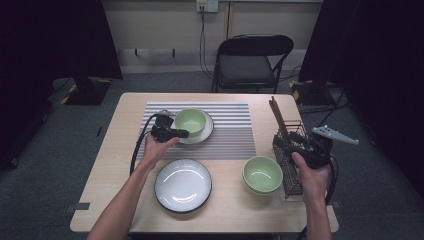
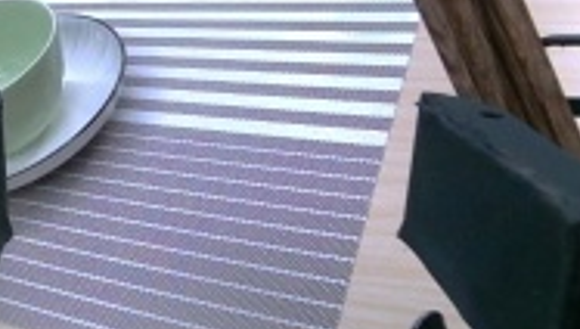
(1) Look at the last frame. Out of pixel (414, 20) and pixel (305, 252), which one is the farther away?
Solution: Pixel (414, 20).
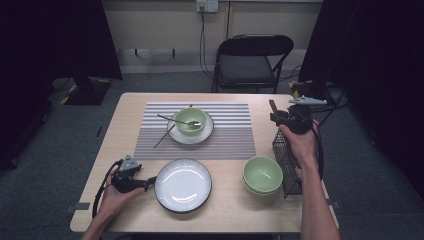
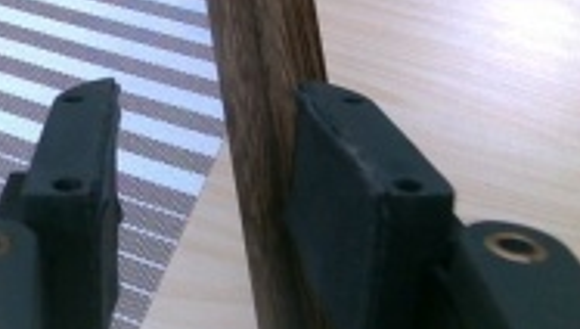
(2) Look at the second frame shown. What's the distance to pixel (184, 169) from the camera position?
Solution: 15.5 inches.
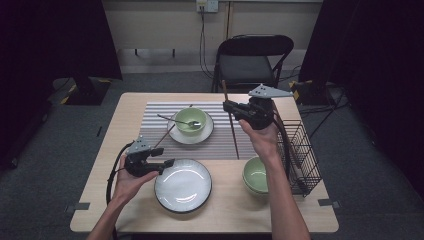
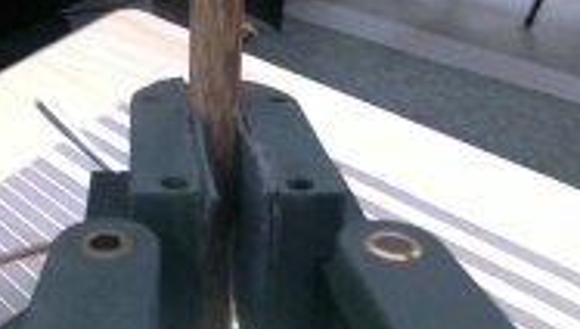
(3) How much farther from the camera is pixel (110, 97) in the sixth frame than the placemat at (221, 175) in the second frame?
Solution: 7.0 inches.
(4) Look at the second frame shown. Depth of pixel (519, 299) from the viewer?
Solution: 3.4 inches.
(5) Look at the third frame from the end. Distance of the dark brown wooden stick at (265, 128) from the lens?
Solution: 3.7 inches.
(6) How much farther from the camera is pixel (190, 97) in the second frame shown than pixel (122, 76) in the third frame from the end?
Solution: 4.0 inches.
